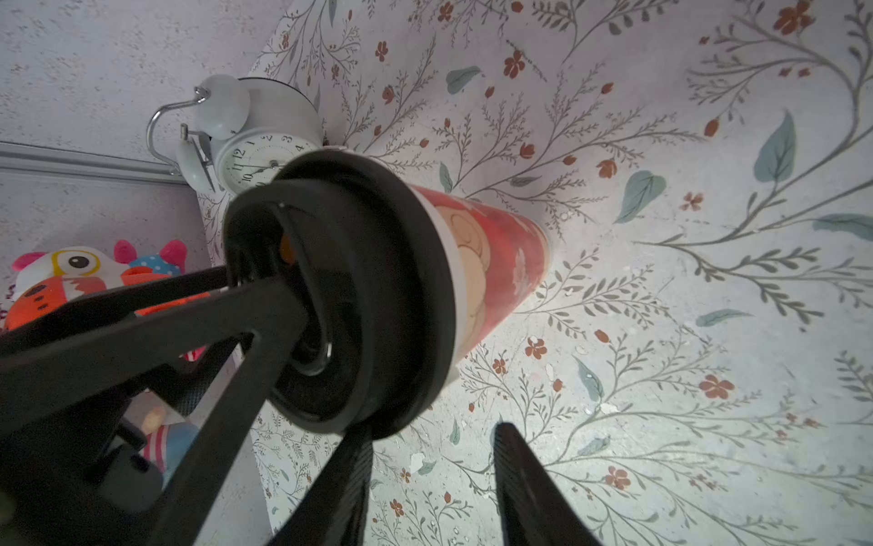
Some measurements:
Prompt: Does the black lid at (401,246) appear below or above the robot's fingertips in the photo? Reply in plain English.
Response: The black lid at (401,246) appears above the robot's fingertips in the photo.

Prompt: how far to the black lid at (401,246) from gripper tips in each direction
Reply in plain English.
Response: 0.9 cm to the left, 5.6 cm up and 1.4 cm forward from the fingertips.

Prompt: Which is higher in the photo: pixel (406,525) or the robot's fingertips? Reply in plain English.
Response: The robot's fingertips are higher in the photo.

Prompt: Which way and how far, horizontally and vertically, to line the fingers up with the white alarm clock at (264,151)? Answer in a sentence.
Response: 16.5 cm to the left and 5.0 cm up should do it.

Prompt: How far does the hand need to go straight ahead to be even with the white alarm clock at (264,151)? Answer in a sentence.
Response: The white alarm clock at (264,151) is 24.4 cm ahead.

